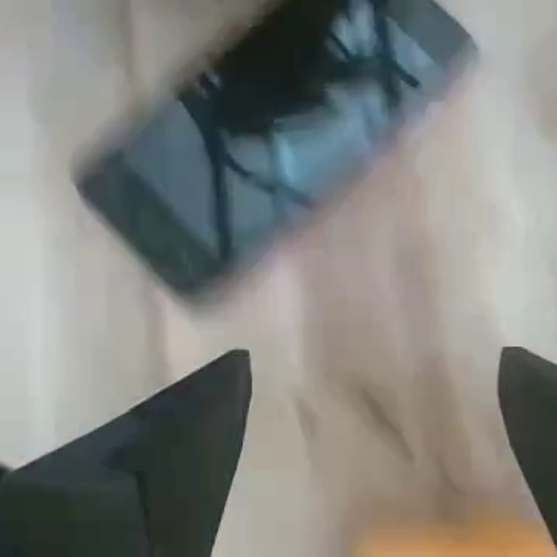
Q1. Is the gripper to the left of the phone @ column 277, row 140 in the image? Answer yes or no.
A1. No

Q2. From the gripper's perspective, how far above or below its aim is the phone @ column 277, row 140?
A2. Up: 3.9 cm

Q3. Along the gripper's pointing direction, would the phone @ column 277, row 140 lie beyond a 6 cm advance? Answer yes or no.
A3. Yes

